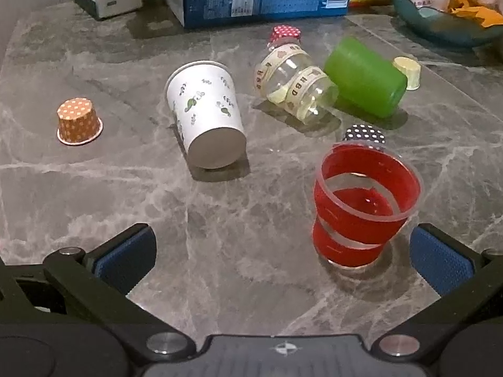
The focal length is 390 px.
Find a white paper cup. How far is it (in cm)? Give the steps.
Position in the image: (201, 88)
Opposite edges: (193, 62), (217, 168)
Span in the image = sqrt((217 - 193)^2 + (168 - 62)^2) = 109 px
Real span ≈ 10.0 cm
Depth = focal length * real span / span in the image = 390 * 10.0 / 109 = 35.8 cm
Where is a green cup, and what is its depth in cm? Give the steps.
Position in the image: (368, 80)
Opposite edges: (329, 55), (399, 101)
Span in the image = sqrt((399 - 329)^2 + (101 - 55)^2) = 84 px
Real span ≈ 9.1 cm
Depth = focal length * real span / span in the image = 390 * 9.1 / 84 = 42.2 cm
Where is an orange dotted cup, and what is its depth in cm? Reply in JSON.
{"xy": [81, 126], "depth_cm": 34.3}
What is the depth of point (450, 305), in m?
0.069
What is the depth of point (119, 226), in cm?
28.4
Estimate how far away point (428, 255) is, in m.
0.121
